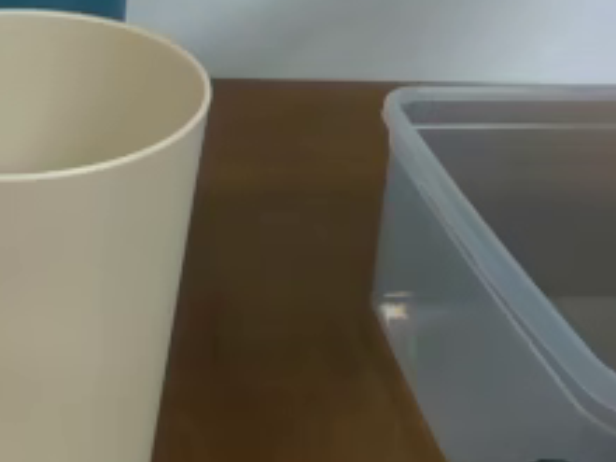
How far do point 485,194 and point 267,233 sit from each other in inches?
4.39

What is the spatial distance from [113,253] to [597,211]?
0.305 metres

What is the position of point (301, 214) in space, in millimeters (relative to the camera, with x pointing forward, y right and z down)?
(494, -6, -9)

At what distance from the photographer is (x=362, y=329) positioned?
16.47 inches

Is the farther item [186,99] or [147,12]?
[147,12]

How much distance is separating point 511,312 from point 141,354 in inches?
4.70

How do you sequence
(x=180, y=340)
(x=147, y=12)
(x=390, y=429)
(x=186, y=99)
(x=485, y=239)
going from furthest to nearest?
1. (x=147, y=12)
2. (x=180, y=340)
3. (x=390, y=429)
4. (x=485, y=239)
5. (x=186, y=99)

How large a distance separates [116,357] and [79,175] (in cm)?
5.2

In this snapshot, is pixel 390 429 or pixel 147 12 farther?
pixel 147 12

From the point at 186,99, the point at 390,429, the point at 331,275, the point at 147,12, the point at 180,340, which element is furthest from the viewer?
the point at 147,12

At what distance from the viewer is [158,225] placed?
0.186m

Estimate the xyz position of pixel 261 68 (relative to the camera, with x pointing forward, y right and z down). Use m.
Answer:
(0.643, -0.034, -0.113)

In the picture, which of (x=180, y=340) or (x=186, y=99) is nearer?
(x=186, y=99)

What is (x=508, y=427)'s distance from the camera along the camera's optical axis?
307 mm

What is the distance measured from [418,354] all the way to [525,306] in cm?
10.4

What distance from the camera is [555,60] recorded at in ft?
2.258

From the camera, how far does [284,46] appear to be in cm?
63.8

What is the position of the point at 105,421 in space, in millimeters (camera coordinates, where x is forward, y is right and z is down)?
(208, -47, 44)

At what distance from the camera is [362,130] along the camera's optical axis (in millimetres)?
591

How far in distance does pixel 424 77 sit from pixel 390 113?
1.022ft

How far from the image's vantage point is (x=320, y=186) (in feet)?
1.718

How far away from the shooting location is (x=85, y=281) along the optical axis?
0.178 meters

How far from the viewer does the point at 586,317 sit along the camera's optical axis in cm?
44.8
